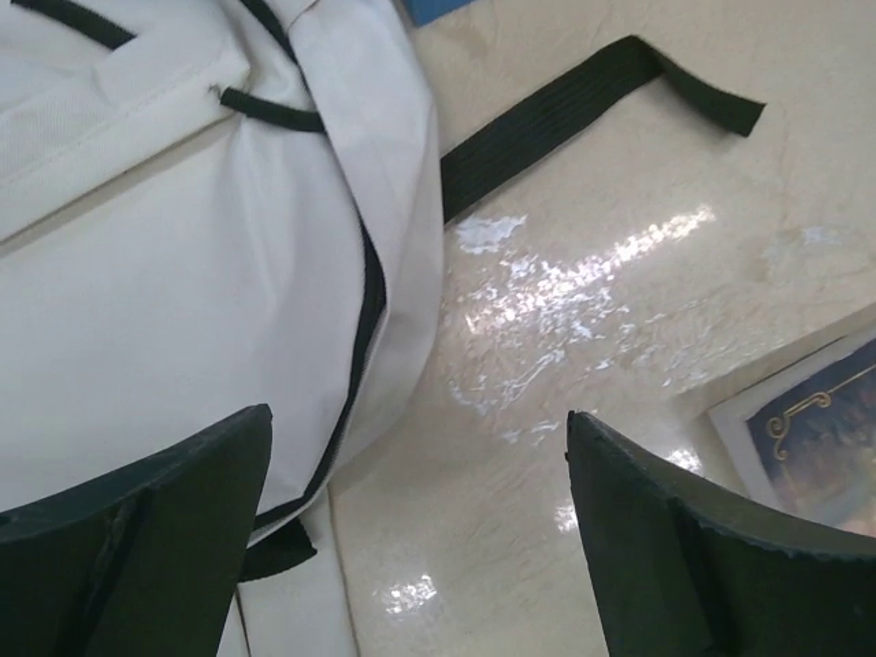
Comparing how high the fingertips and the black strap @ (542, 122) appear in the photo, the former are lower.
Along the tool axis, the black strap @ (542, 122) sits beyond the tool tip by 0.158 m.
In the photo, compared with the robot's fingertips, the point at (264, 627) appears lower.
